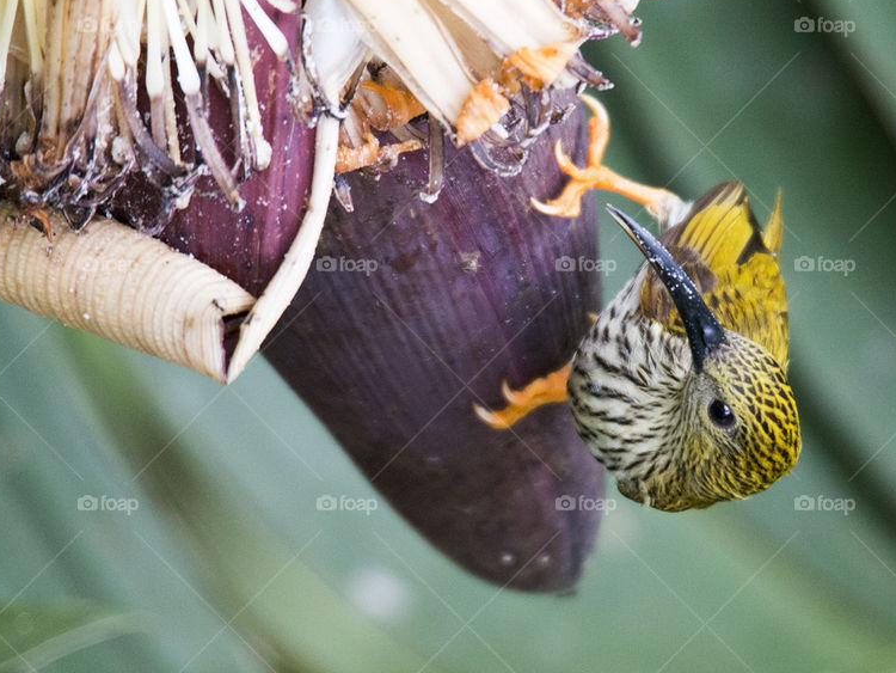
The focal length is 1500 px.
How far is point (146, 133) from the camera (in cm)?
19.2
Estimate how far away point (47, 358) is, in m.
0.295
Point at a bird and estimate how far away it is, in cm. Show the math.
Pixel: (679, 347)
Edges: (593, 99), (689, 508)
Apparent size = sqrt((689 - 593)**2 + (508 - 99)**2) = 420 px
Physical size ~ 9.2 cm
Distance = focal length * physical size / apparent size = 1500 * 9.2 / 420 = 32.9 cm
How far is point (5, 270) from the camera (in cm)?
20.0
